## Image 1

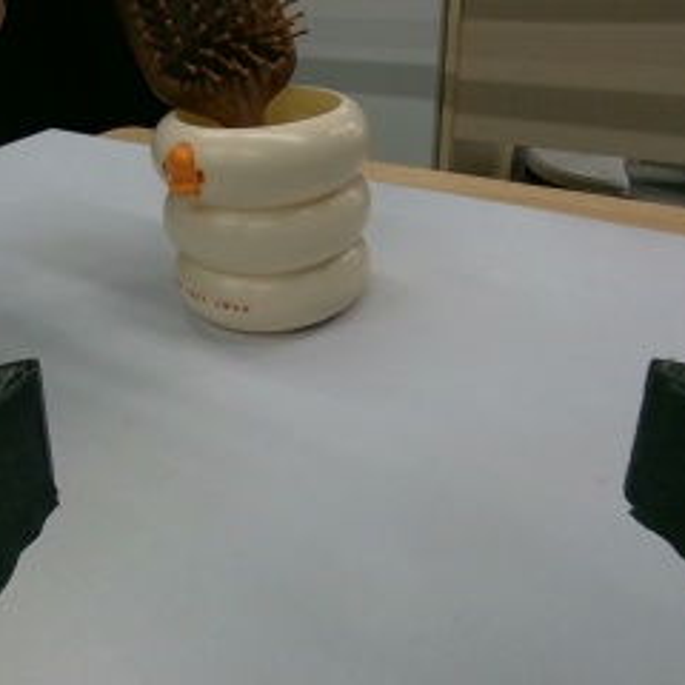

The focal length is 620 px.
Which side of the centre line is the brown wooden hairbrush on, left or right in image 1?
left

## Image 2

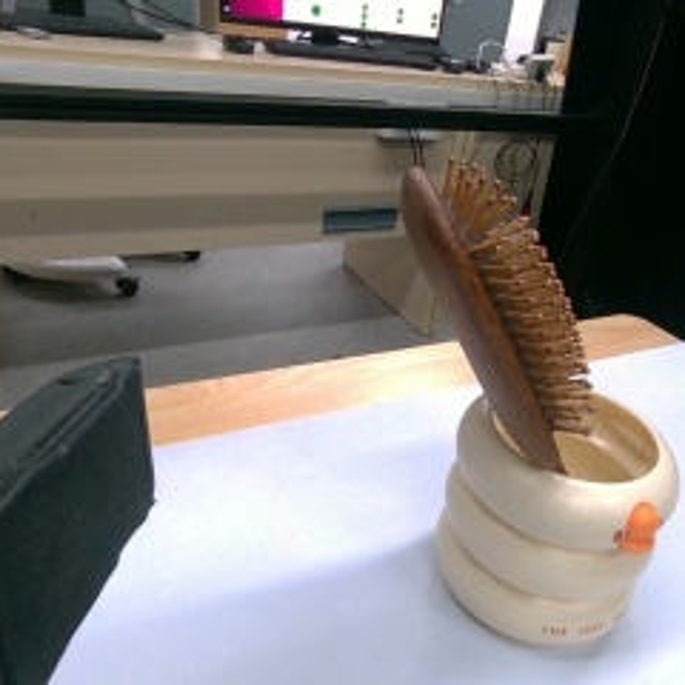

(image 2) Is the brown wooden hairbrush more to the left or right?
right

